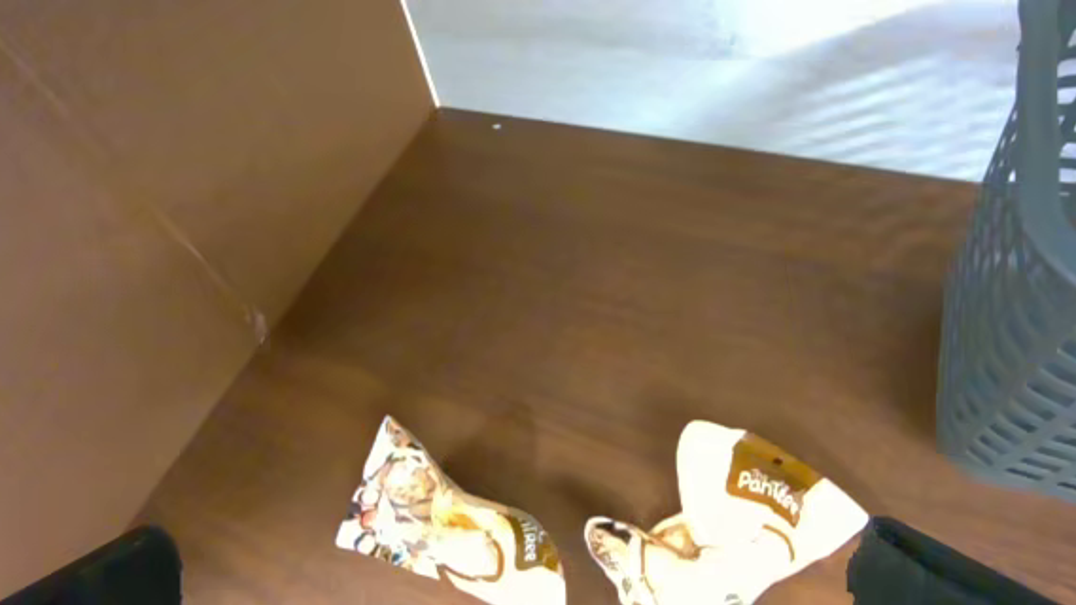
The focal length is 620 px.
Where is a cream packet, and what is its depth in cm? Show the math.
Pixel: (418, 522)
Edges: (363, 481), (561, 566)
Size in pixels = √((561 - 363)² + (566 - 481)²) = 215 px
Real size ≈ 18.0 cm
Distance from the camera = focal length × real size / size in pixels = 620 × 18.0 / 215 = 51.9 cm
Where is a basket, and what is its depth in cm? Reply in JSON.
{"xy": [1044, 324], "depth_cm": 31.7}
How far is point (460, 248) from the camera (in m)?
0.724
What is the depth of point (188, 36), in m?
0.532
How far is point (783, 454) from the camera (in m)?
0.486
